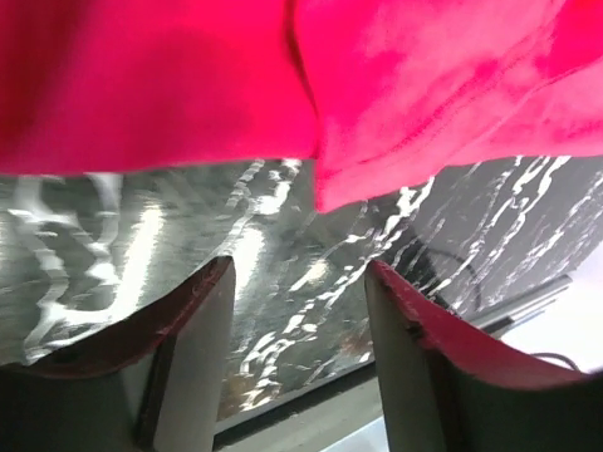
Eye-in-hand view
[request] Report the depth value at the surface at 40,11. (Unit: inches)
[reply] about 3.4 inches
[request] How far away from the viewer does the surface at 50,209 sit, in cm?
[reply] about 12.9 centimetres
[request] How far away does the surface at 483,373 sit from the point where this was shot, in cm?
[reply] about 6.5 centimetres
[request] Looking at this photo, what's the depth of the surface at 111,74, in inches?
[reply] about 3.9 inches
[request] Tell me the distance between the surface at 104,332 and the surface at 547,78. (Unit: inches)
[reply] about 7.2 inches
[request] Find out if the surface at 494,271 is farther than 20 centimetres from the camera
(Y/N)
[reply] Y
